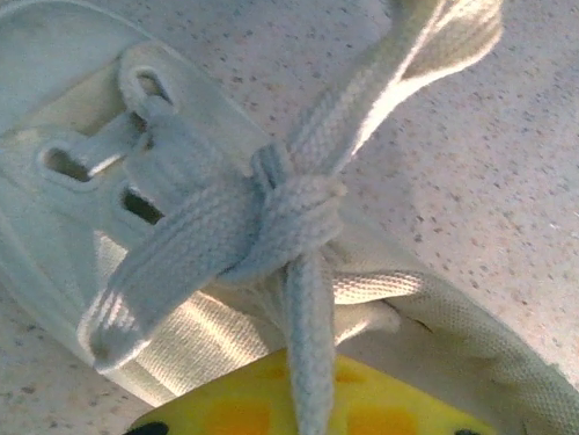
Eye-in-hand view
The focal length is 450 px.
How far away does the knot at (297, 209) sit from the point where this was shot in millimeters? 79 millimeters
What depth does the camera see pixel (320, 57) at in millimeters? 229 millimeters
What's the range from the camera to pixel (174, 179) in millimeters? 100 millimeters
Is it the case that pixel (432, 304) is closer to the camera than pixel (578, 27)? yep
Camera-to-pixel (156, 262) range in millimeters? 86 millimeters
